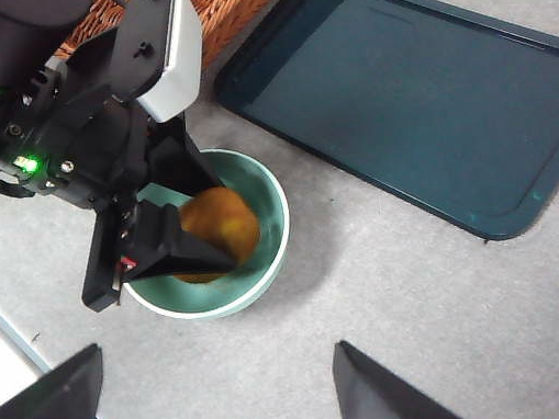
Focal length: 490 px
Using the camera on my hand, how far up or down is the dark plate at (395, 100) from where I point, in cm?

Approximately 3.4 centimetres up.

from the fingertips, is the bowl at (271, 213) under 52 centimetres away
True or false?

true

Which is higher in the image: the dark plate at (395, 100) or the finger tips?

The dark plate at (395, 100) is higher in the image.

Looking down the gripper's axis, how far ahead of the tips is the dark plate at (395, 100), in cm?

Still 28.7 centimetres.

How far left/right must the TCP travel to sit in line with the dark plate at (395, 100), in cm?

About 13.5 centimetres to the right, I think.

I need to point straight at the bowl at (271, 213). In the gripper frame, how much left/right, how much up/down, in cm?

The gripper should go 3.7 centimetres to the right and 3.5 centimetres down.

